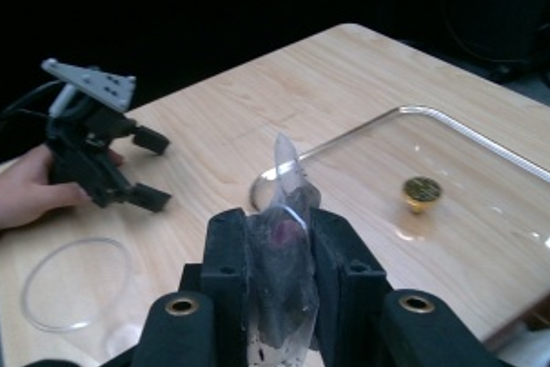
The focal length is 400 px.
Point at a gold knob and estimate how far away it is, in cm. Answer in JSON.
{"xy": [422, 189], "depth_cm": 34.3}
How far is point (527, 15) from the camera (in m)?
1.33
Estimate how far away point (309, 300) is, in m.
0.09
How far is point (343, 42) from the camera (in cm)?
60.3
